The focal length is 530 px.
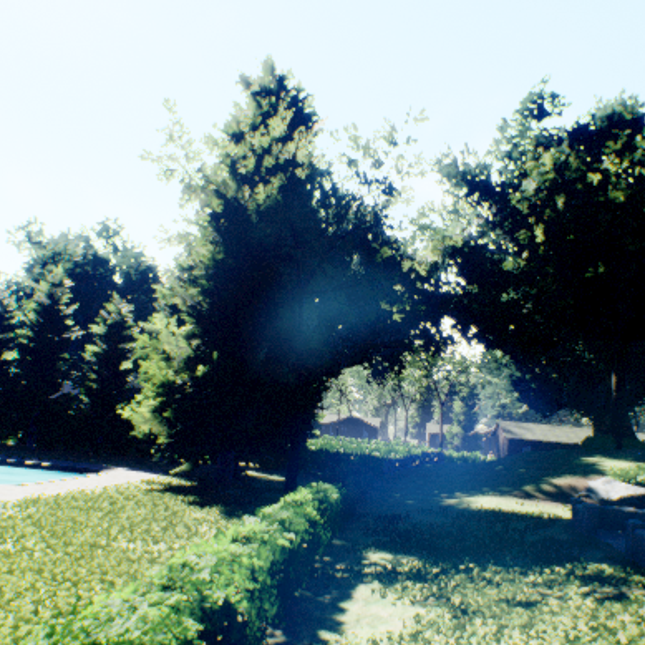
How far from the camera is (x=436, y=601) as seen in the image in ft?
33.6

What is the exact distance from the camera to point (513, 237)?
4480cm

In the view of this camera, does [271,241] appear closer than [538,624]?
No

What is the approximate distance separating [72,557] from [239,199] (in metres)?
19.2

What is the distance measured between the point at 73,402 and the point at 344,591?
38888mm

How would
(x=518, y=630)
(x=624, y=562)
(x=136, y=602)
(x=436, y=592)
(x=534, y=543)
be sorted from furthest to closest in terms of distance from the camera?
(x=534, y=543) > (x=624, y=562) > (x=436, y=592) > (x=518, y=630) > (x=136, y=602)

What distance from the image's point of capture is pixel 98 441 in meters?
42.0

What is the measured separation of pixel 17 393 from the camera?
4204cm

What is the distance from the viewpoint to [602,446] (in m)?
37.5

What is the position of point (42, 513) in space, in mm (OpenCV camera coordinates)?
(-9266, 6456, 18347)

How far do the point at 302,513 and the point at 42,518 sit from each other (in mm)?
9784

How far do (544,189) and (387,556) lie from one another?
130 feet

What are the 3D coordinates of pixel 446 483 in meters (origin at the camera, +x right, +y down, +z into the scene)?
(9.11, 11.76, 36.96)

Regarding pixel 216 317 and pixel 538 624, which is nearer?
pixel 538 624

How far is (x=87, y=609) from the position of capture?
210 inches

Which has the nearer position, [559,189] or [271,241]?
[271,241]

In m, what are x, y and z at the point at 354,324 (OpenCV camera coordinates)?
(3.54, 0.35, 56.08)

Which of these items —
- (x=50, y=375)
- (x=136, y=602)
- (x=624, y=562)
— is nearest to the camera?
(x=136, y=602)

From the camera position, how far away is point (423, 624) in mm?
9196

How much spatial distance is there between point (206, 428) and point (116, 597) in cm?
2244

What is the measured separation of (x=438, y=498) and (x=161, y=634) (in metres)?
25.5

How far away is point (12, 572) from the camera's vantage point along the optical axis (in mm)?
11814

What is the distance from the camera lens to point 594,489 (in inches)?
1084
